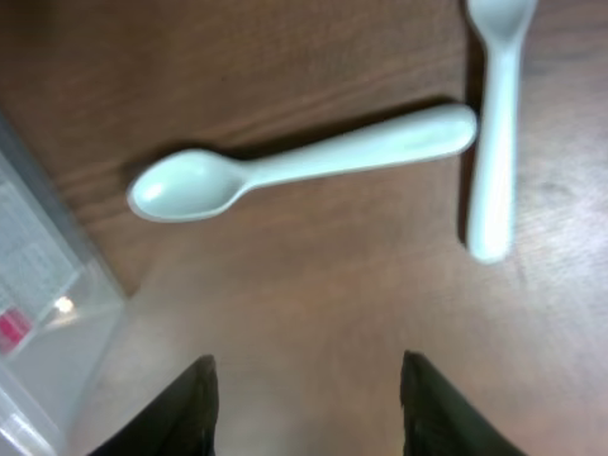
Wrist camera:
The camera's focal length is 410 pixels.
What distance along the pointing axis separates the jaws from the white spoon at pixel (191, 185)? (in cm) Format: JSON
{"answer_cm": 12.0}
Is the pointing axis of your fingers within 2.8 cm of the white spoon at pixel (191, 185)? Format: JSON
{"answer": false}
